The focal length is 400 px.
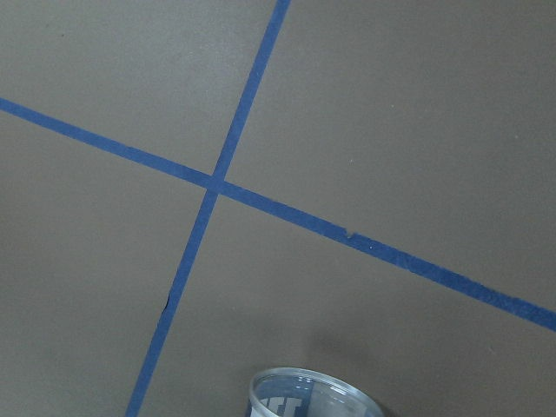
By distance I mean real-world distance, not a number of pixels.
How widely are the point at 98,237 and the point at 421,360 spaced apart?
252 millimetres

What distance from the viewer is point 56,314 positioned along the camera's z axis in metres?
0.329

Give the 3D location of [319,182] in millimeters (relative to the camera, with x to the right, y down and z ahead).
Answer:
(28, -18, 272)

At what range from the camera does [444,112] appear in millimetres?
251

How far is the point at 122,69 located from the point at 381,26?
0.660 feet

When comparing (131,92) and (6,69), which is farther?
(6,69)

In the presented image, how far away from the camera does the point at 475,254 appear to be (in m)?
0.242

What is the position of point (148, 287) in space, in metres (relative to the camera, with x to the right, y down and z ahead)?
(-0.098, 0.058, 0.305)

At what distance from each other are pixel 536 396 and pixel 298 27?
27.5 centimetres

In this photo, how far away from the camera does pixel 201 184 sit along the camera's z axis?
29.7cm

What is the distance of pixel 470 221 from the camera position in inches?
9.59

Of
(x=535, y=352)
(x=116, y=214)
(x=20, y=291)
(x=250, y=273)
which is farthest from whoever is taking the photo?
(x=20, y=291)

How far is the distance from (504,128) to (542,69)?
0.040 meters

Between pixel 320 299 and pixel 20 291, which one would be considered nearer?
pixel 320 299

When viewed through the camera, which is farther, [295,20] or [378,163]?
[295,20]

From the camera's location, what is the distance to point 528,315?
0.232 meters

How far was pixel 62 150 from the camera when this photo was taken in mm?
336

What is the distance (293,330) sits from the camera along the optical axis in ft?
0.889

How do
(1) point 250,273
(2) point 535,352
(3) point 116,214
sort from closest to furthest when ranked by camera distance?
1. (2) point 535,352
2. (1) point 250,273
3. (3) point 116,214

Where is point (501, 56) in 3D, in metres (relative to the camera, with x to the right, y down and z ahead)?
(0.136, -0.093, 0.244)

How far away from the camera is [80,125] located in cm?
33.2

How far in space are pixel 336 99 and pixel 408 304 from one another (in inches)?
5.57

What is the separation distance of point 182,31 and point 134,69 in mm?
50
